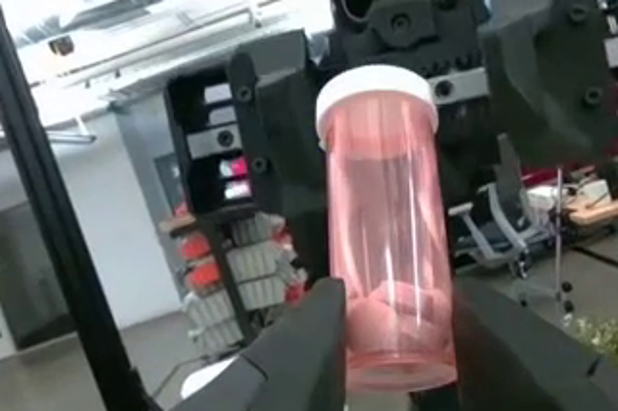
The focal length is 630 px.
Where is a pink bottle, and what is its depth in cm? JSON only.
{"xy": [385, 232], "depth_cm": 11.0}
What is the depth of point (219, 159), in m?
0.23
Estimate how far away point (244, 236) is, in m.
2.94
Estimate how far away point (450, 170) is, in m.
0.21
